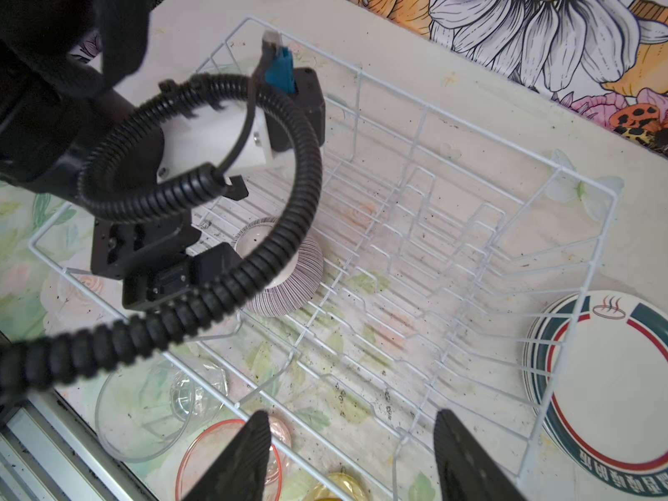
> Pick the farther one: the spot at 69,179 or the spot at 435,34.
The more distant is the spot at 435,34.
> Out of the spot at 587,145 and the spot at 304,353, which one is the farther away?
The spot at 587,145 is further.
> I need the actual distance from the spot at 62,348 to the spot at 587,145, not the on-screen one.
~575 mm
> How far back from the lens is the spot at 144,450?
Somewhere near 311 mm.
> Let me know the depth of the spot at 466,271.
About 349 mm.
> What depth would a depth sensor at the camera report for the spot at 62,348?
It's roughly 68 mm from the lens.
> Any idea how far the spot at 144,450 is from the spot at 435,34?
Around 709 mm.
